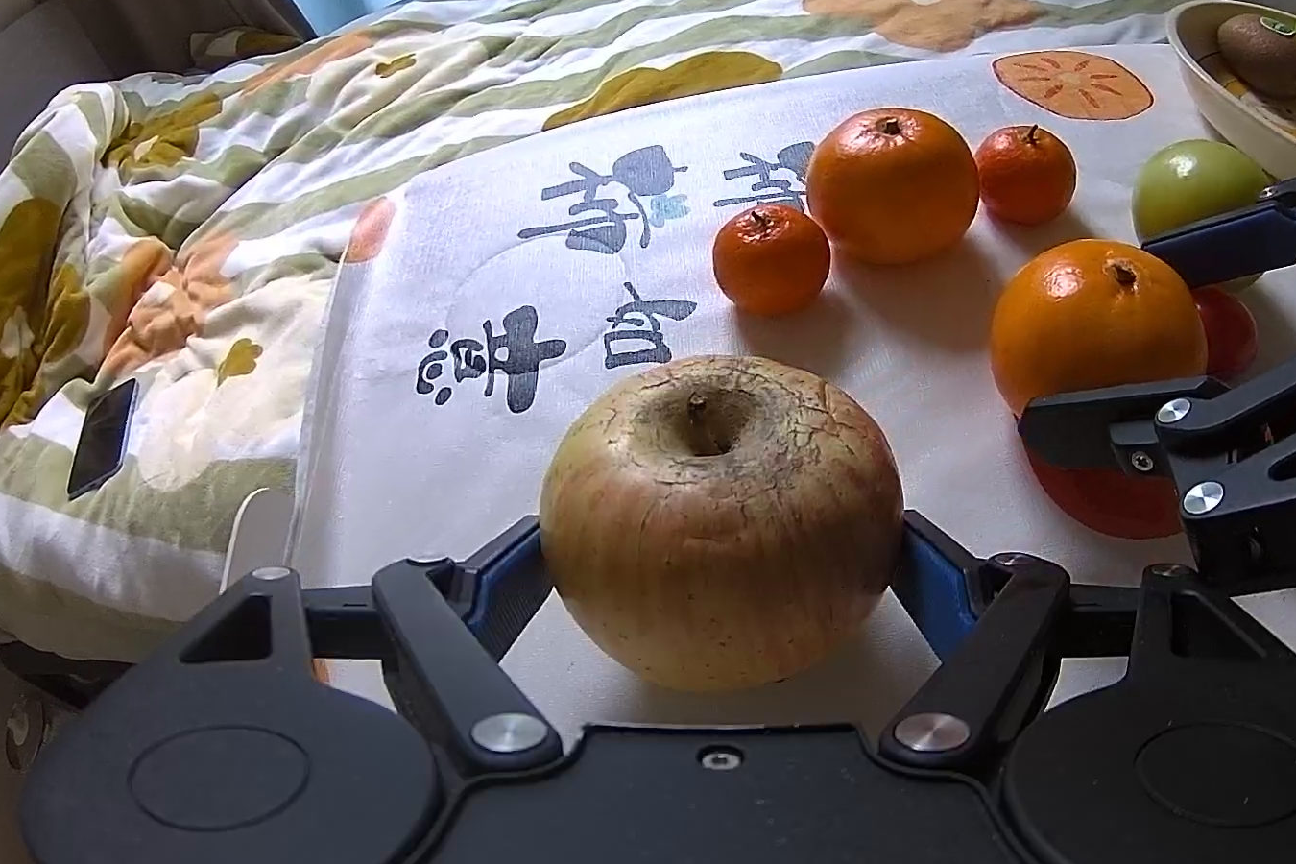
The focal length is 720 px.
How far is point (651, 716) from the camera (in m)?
0.153
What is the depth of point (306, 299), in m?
0.590
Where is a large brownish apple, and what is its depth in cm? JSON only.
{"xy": [725, 502], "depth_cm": 11.3}
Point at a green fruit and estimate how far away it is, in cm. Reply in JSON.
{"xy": [1189, 181], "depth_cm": 18.8}
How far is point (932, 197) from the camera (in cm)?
22.0
